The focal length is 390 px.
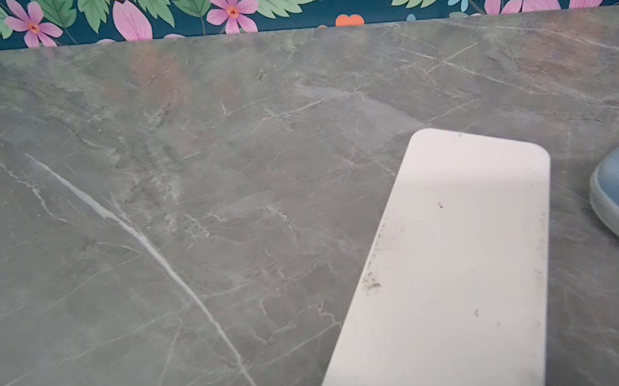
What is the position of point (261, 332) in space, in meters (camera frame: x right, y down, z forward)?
(-0.023, 0.067, 0.200)

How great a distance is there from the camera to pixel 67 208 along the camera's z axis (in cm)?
29.3

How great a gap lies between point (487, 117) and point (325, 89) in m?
0.137

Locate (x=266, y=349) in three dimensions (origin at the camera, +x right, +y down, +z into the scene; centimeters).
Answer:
(-2.0, 7.3, 19.3)

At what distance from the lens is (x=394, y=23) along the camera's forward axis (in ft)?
1.336

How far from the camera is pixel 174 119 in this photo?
0.346 metres

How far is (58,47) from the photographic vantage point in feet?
1.608

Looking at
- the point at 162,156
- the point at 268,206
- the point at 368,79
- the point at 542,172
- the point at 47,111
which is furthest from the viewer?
the point at 47,111

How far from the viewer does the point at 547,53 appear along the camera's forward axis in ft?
1.055

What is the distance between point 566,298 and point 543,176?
6.3 cm

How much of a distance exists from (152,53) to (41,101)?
0.366 feet

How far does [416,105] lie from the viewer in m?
0.301

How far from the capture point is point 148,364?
20.1cm

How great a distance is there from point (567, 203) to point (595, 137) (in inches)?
2.63

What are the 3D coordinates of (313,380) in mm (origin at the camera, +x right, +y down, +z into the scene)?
(3, 82, 178)

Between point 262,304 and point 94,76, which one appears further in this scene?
point 94,76

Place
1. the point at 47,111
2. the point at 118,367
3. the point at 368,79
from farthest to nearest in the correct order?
1. the point at 47,111
2. the point at 368,79
3. the point at 118,367

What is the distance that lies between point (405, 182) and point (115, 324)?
171 mm

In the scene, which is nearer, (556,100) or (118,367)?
(118,367)

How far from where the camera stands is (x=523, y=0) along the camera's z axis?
1.228 feet

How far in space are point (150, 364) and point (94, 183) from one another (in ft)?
0.520

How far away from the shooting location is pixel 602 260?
185 mm
